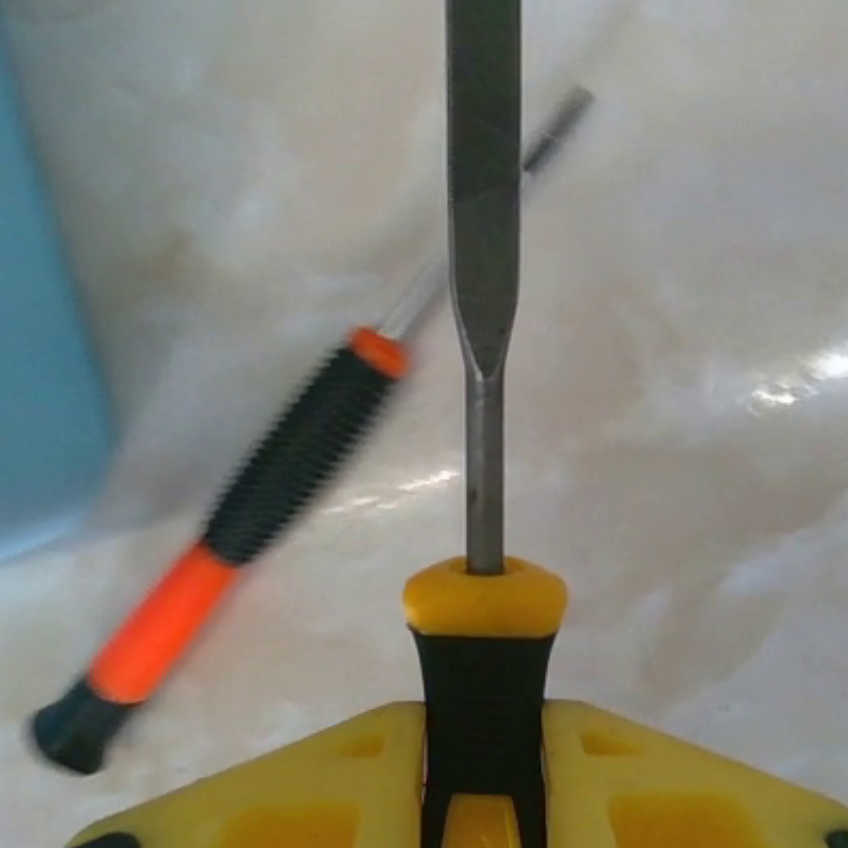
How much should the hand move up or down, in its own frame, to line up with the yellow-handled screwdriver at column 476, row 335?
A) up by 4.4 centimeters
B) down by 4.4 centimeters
A)
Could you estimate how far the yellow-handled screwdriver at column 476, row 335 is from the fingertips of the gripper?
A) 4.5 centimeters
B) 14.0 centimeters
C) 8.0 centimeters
A)
